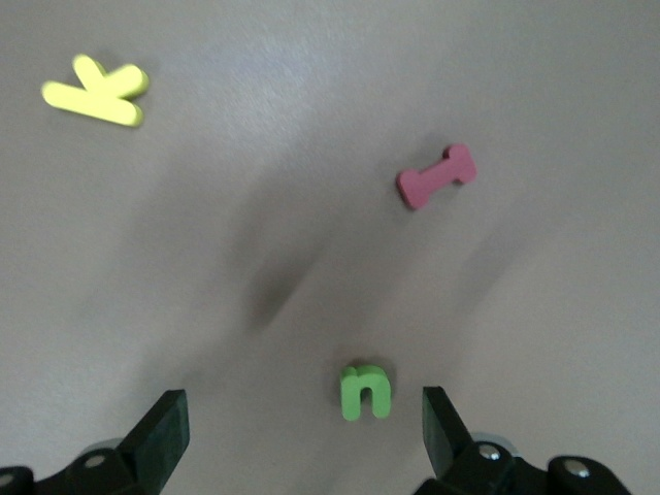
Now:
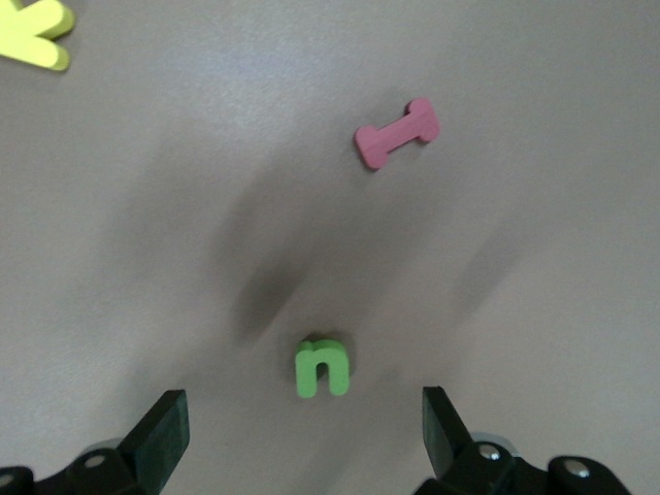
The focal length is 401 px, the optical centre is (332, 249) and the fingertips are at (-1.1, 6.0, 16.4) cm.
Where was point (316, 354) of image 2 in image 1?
[360, 379]
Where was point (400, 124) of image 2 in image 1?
[440, 168]
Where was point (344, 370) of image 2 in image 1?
[386, 395]
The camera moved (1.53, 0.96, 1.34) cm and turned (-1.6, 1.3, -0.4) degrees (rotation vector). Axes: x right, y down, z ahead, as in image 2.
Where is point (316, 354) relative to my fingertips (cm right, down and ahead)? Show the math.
Match in image 1: (360, 379)
Lens distortion: small
Corrected for the turn = (360, 379) rotated by (1.6, -1.3, 0.4) degrees = (350, 367)
Shift in x = 350 - 316 = 34 px
Pixels from centre = 350 - 332 = 18 px
Depth = (focal length · move right - pixels from centre · move ahead) / shift = (401 · 1.53 - 18 · 1.34) / 34 = (613.53 - 24.12) / 34 = 589.41 / 34 = 17.3 cm
Right of the camera = (x - centre x) · depth / focal length = (316 - 332) · 17.3 / 401 = -0.7 cm
Down from the camera = (y - centre y) · depth / focal length = (354 - 249) · 17.3 / 401 = 4.5 cm
From the fingertips = (right, down, depth) - fingertips = (-0.7, 4.5, 17.3) - (-1.1, 6.0, 16.4) = (0.4, -1.5, 0.9) cm
Between the fingers? maybe
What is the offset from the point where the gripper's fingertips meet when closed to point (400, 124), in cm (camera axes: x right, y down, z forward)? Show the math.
Match in image 1: (440, 168)
Lens distortion: small
Corrected for the turn = (440, 168) rotated by (1.6, -1.3, 0.4) degrees = (432, 158)
Shift in y = 158 - 124 = 34 px
Pixels from centre = 158 - 249 = -91 px
Depth = (focal length · move down - pixels from centre · move ahead) / shift = (401 · 0.96 - (-91) · 1.34) / 34 = (384.96 - (-121.94)) / 34 = 506.9 / 34 = 14.9 cm
Right of the camera = (x - centre x) · depth / focal length = (400 - 332) · 14.9 / 401 = 2.5 cm
Down from the camera = (y - centre y) · depth / focal length = (124 - 249) · 14.9 / 401 = -4.6 cm
From the fingertips = (right, down, depth) - fingertips = (2.5, -4.6, 14.9) - (-1.1, 6.0, 16.4) = (3.6, -10.6, -1.5) cm
Between the fingers? no
